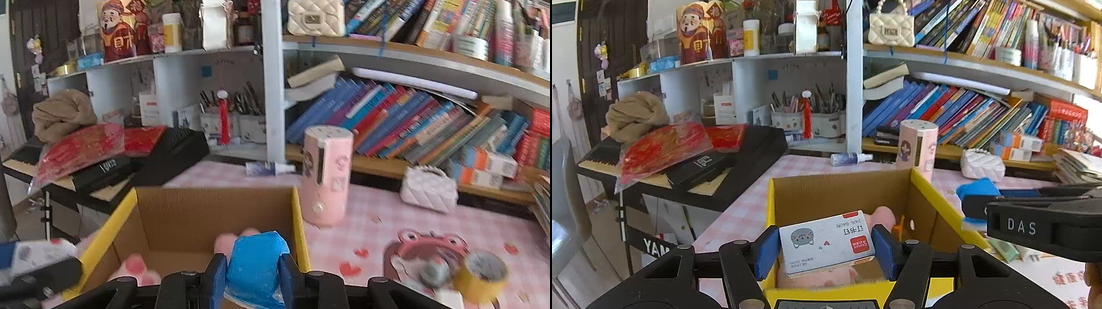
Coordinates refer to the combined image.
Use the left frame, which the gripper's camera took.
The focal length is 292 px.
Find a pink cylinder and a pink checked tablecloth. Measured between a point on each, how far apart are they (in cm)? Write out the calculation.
Pink cylinder: at (326, 174), depth ≈ 45.7 cm
Pink checked tablecloth: at (378, 213), depth ≈ 53.1 cm
Gap in the image plane ≈ 14.6 cm
Depth gap = 53.1 − 45.7 = 7.4 cm
Straight-line distance = √(gap in the image plane² + depth gap²) = √(14.6² + 7.4²) = 16.4 cm
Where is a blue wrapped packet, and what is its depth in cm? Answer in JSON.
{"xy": [256, 269], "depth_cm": 13.4}
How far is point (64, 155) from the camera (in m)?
0.786
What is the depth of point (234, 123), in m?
0.907
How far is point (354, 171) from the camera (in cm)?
69.9
